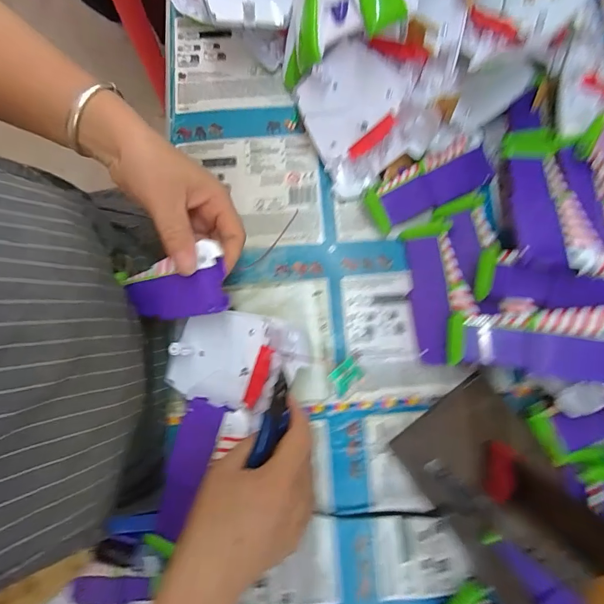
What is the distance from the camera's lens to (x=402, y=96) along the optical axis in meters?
0.283

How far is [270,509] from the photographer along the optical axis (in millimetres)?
238

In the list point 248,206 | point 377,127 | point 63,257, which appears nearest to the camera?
point 63,257

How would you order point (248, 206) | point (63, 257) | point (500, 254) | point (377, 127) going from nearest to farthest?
point (63, 257), point (500, 254), point (377, 127), point (248, 206)

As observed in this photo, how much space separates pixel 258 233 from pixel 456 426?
0.763 feet

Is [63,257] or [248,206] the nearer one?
[63,257]

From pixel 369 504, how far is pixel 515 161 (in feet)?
1.029

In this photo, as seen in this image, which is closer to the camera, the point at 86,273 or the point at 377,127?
the point at 86,273

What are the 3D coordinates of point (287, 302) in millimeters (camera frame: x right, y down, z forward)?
(-12, -1, 326)

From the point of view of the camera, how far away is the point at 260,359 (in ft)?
0.978

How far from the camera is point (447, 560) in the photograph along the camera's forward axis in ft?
0.943

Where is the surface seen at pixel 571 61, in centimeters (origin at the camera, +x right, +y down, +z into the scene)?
(23.7, -21.2, 29.8)

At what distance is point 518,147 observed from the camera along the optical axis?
30.4cm

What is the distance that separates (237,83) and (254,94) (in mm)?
21

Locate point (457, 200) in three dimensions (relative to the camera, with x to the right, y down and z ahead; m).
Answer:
(0.136, -0.089, 0.307)

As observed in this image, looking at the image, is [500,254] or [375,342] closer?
[500,254]

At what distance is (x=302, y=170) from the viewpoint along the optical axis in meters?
0.341

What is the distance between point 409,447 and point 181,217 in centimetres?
24.8

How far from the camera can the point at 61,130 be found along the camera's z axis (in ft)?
0.958

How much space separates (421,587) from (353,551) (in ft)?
0.184

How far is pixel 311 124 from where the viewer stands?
0.316 metres

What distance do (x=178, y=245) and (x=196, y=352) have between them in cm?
9.5

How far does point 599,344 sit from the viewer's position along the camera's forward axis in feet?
0.830
